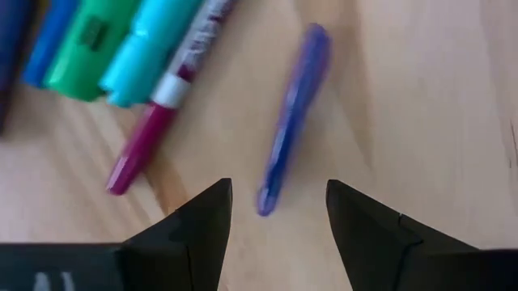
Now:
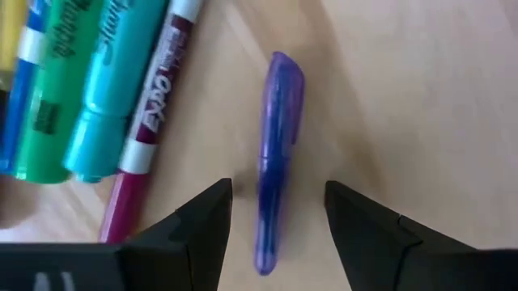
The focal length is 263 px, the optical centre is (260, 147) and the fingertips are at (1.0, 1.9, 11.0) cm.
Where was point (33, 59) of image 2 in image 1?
out of view
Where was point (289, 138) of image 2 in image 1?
[309, 100]
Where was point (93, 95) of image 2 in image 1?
[144, 22]
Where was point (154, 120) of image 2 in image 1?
[198, 61]
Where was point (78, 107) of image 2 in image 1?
[126, 30]
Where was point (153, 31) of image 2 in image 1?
out of view
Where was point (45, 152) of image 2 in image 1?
[84, 68]
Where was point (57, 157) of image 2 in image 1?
[95, 75]
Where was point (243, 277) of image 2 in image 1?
[243, 216]
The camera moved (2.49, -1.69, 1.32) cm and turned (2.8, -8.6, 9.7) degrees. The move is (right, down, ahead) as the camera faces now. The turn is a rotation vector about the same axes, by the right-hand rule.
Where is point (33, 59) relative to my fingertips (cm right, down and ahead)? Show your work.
In image 1: out of view, so can't triangulate
Estimated depth ≈ 9.7 cm
Right of the camera ≈ -8.5 cm
Down from the camera ≈ -3.3 cm
From the fingertips = (right, down, depth) - fingertips = (-8.5, -3.3, 9.7) - (1.0, 1.9, 11.0) = (-9.5, -5.2, -1.3) cm
If I closed now, would that point be between the fingertips? no
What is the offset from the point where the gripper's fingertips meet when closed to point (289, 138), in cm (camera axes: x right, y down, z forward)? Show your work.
In image 1: (309, 100)
Lens distortion: small
Without the rotation = (309, 100) rotated by (-2.8, 8.6, -9.7) degrees = (343, 100)
Shift in x = 343 - 289 = 54 px
Pixels from centre = 343 - 260 = 83 px
Depth = (focal length · move right - pixels from centre · move ahead) / shift = (263 · 2.49 - 83 · 1.32) / 54 = (654.87 - 109.56) / 54 = 545.31 / 54 = 10.1 cm
Right of the camera = (x - centre x) · depth / focal length = (289 - 260) · 10.1 / 263 = 1.1 cm
Down from the camera = (y - centre y) · depth / focal length = (138 - 147) · 10.1 / 263 = -0.3 cm
From the fingertips = (right, down, depth) - fingertips = (1.1, -0.3, 10.1) - (1.0, 1.9, 11.0) = (0.1, -2.2, -0.9) cm
If I closed now, would that point be between the fingertips? no
